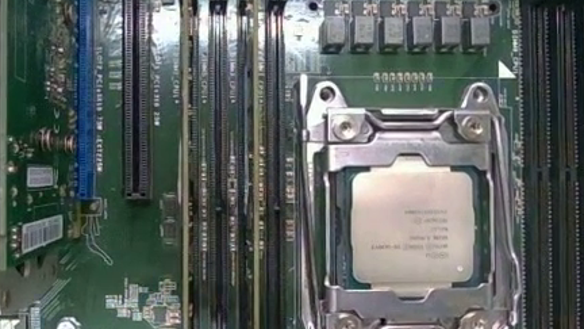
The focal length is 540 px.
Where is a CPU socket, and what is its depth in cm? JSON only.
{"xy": [407, 252], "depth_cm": 18.6}
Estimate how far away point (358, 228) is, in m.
0.186
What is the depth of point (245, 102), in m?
0.191
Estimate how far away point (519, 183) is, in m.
0.195
